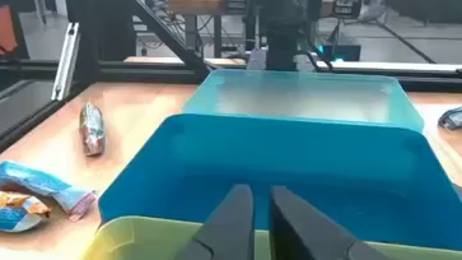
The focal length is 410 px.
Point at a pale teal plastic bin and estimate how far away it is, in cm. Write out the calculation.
Pixel: (357, 98)
Edges: (198, 88), (411, 104)
Size in the image = √((411 - 198)² + (104 - 88)²) = 214 px
Real size ≈ 25.5 cm
Depth = focal length × real size / size in the image = 410 × 25.5 / 214 = 48.9 cm
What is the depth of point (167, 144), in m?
0.427
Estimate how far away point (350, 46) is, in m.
2.677
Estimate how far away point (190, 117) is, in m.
0.436
